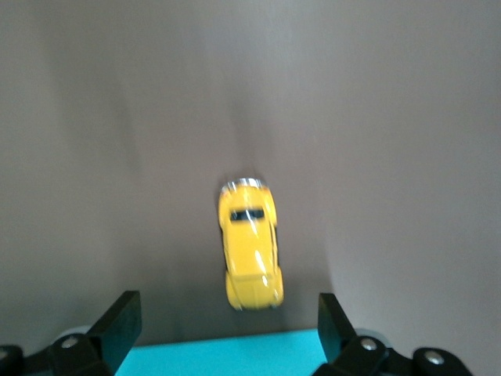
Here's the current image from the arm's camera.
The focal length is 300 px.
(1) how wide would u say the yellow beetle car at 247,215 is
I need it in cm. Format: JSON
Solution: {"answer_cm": 3.9}
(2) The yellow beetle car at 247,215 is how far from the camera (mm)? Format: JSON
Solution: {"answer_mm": 217}
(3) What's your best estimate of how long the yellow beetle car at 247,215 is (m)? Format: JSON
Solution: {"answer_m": 0.102}
